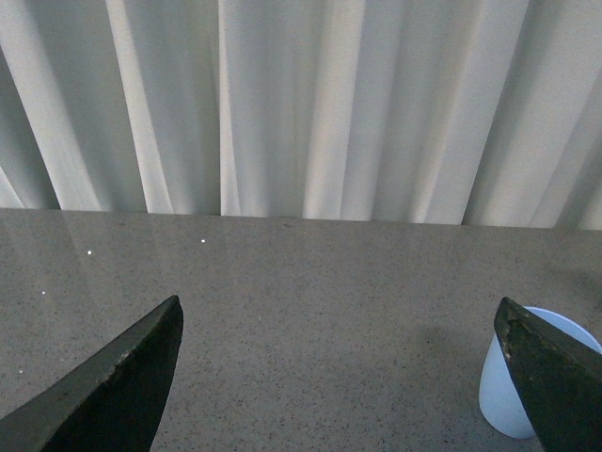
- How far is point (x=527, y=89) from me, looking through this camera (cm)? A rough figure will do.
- Around 54 centimetres
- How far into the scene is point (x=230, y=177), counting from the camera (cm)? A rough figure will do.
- Around 62 centimetres
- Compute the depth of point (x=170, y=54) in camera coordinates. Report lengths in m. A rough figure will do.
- Around 0.53 metres
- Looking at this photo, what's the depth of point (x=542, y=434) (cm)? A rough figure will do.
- Around 8 centimetres
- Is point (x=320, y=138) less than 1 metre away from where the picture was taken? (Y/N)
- Y
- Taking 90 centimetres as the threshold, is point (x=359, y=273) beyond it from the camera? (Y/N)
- N
